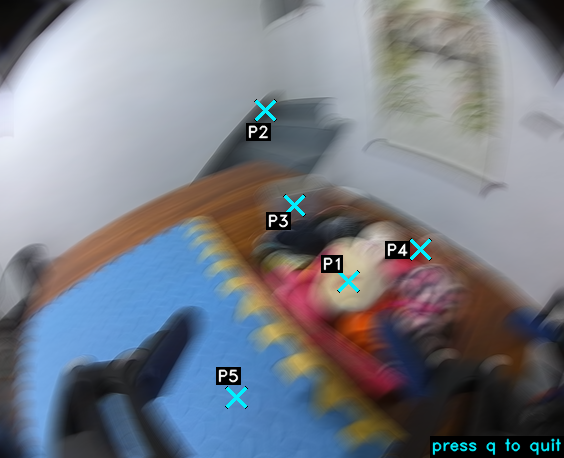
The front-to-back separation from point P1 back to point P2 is 166.0 centimetres.
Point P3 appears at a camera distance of 40.6 centimetres.
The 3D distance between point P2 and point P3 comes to 192.8 centimetres.
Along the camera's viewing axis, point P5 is 16.7 centimetres out.
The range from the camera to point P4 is 19.7 centimetres.
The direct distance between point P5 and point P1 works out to 15.1 centimetres.
